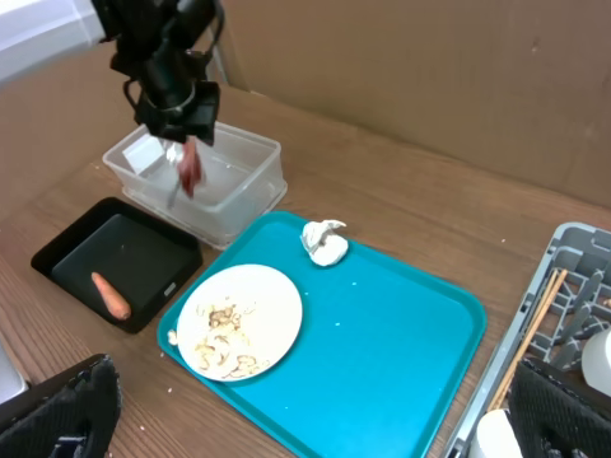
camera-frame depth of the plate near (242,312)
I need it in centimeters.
62.0 cm

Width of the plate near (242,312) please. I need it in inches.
7.4 in

